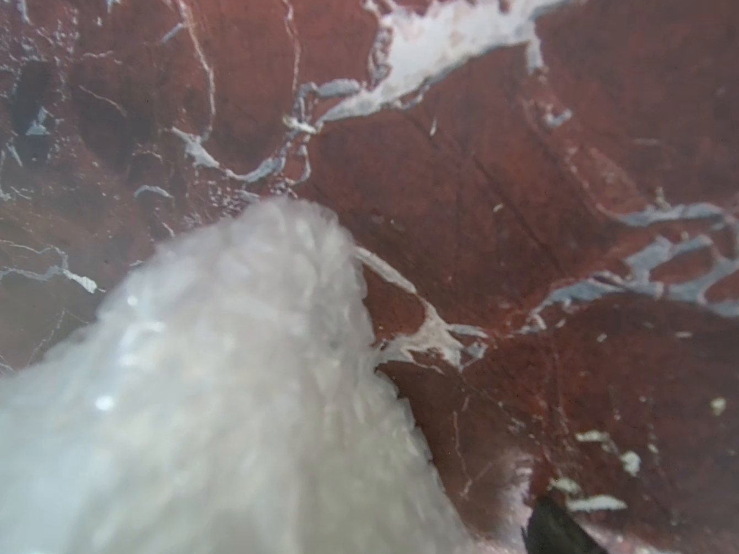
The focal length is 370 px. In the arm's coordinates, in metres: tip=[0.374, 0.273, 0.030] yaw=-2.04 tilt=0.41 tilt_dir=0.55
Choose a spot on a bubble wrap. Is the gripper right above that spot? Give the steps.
Bubble wrap: pixel (208, 531)
Spot straight below the gripper: (397, 461)
Offset right in the image ≈ -0.018 m
Offset up in the image ≈ 0.020 m (measured parallel to the ground, though from here the point appears below the landing spot)
Image right, in the arm's axes = (cos(yaw), sin(yaw)) = (cos(-2.04), sin(-2.04)) = (-0.452, -0.892)
Image up, in the arm's axes = (-sin(yaw), cos(yaw)) = (0.892, -0.452)
Move = offset right × image right + offset up × image up = -0.018 × (-0.452, -0.892) + 0.020 × (0.892, -0.452) = (0.026, 0.007) m
Target = tip + move = (0.374, 0.273) + (0.026, 0.007) = (0.400, 0.280) m
Length of the move = √(0.026² + 0.007²) = 0.027 m
Lined up (within 0.02 m)? 0.027 ≥ 0.02, so no
